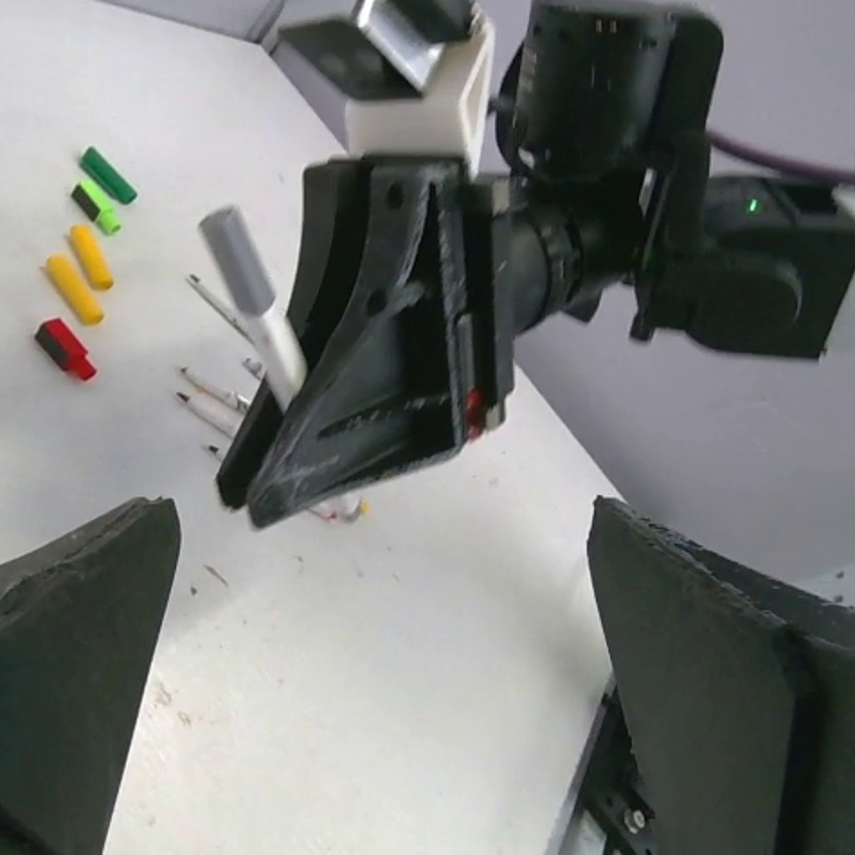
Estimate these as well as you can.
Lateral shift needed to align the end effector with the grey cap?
Left: 4 cm.

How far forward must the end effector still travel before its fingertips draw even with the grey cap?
8 cm.

